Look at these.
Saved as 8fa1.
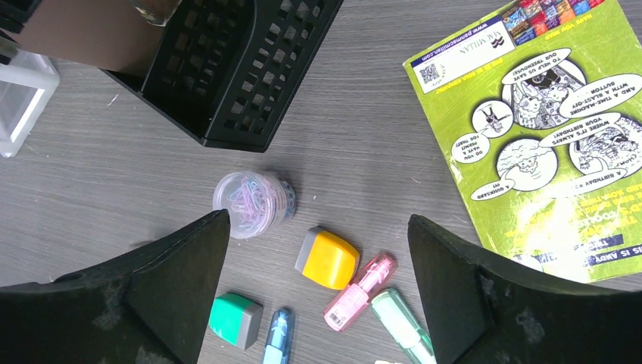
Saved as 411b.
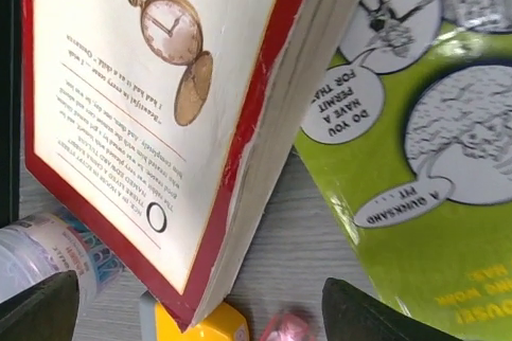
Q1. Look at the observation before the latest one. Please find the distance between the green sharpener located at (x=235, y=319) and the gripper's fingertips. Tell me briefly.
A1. approx 0.23 m

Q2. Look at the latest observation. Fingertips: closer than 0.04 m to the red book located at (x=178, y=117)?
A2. no

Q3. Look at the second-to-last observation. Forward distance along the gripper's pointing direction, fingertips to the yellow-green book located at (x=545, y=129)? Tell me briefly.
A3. Around 0.09 m to go.

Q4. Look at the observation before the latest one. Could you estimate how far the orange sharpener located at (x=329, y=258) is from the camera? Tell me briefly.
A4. 0.29 m from the camera.

